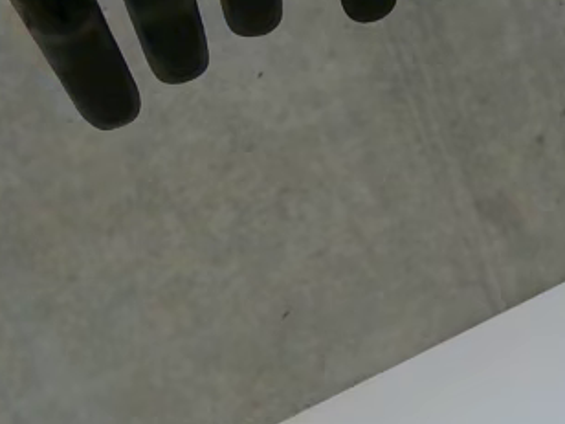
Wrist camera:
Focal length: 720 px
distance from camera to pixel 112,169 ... 68 cm.
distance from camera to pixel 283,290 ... 71 cm.
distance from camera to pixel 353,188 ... 70 cm.
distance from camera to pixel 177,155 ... 68 cm.
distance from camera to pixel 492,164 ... 72 cm.
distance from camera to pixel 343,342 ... 73 cm.
